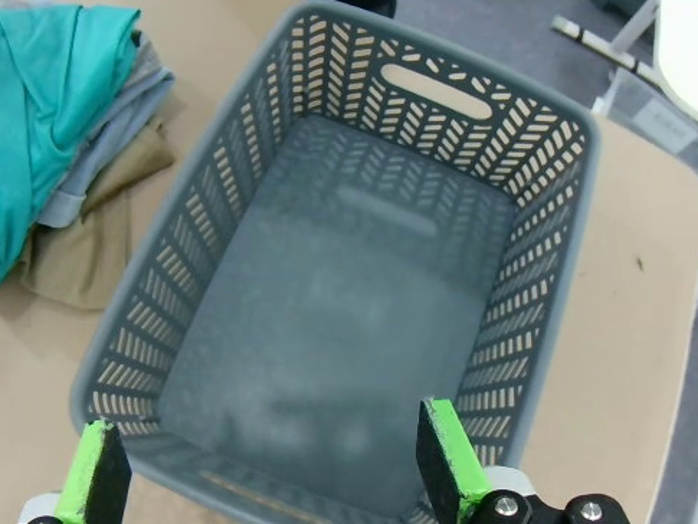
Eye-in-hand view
- Say the depth of point <153, 389>. In mm, please.
- about 343 mm
- is point <313, 228> nearer to camera compared to point <186, 454>
Write 1 for yes and 0 for no.
- 0
- Camera-to-point <354, 48> range, in mm?
- about 355 mm
- How far does point <36, 187> lie from the point of view of this shot, in mm?
- about 305 mm
